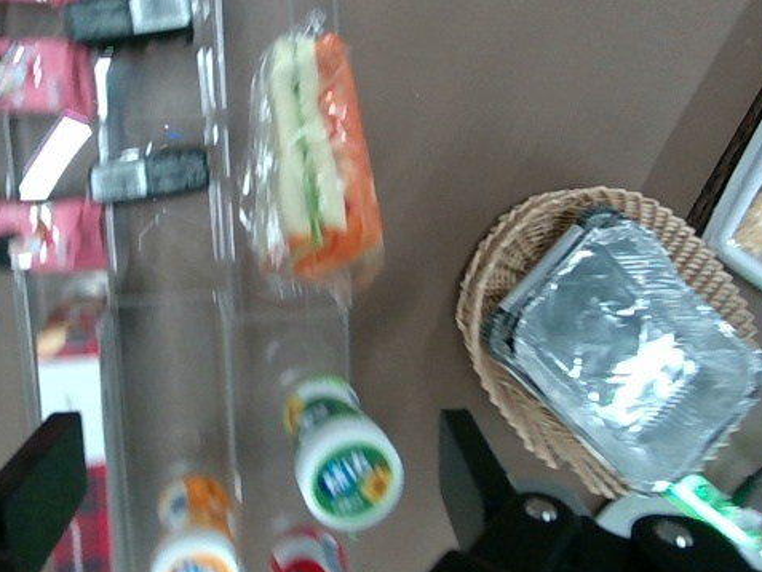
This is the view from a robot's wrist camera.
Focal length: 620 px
1. How far must the end effector travel sideways and vertically to aim directly at the sandwich at (315, 163)?
0.014 m to the right / 0.054 m up.
2. How far away along the pointing direction is the sandwich at (315, 163) from the gripper fingertips?
0.159 m.
